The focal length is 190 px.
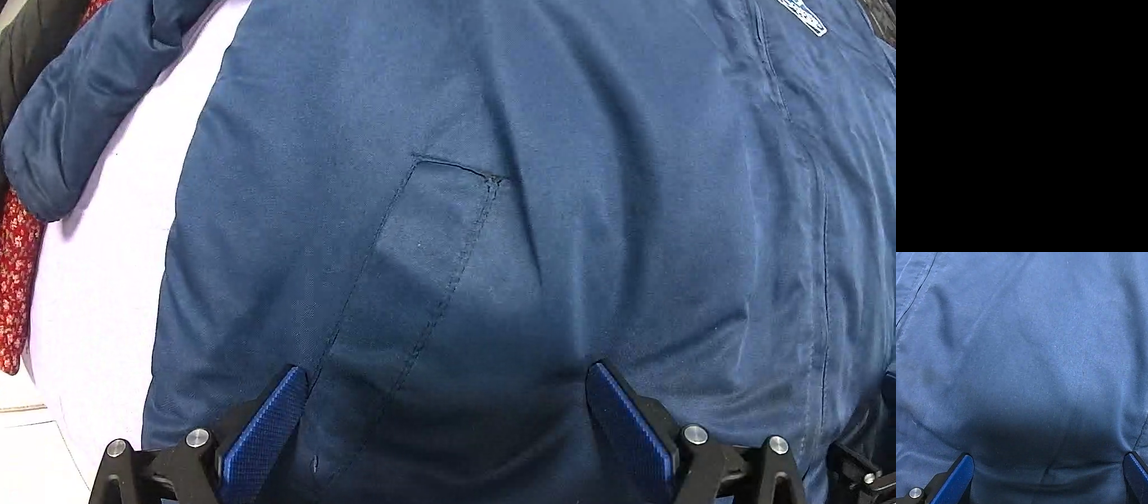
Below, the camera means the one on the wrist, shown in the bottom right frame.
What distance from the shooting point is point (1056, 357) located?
113 mm

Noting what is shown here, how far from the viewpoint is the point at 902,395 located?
134 mm

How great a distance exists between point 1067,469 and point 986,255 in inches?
7.42

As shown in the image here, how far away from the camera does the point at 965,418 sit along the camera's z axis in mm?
118

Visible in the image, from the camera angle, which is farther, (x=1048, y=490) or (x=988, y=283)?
(x=988, y=283)

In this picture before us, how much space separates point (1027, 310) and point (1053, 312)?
0.018m

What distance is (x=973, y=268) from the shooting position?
0.146 metres

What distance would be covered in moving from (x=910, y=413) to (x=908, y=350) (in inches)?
2.26

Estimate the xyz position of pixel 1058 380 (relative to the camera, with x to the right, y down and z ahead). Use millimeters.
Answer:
(22, 1, 110)

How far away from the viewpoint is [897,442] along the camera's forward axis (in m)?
0.129

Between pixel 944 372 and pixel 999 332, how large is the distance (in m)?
0.049

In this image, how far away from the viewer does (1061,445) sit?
103 millimetres

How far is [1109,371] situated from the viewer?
10.5 centimetres

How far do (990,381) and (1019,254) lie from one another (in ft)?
0.369

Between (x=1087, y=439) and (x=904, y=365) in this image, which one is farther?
(x=904, y=365)

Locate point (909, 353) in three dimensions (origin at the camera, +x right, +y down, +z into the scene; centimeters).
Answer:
(-10.2, -2.6, 14.5)

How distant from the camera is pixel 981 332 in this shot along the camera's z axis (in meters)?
0.128

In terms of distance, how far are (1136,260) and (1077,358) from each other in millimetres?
111

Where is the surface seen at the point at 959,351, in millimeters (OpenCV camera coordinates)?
(-46, -20, 130)

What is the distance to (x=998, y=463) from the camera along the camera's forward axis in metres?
0.110
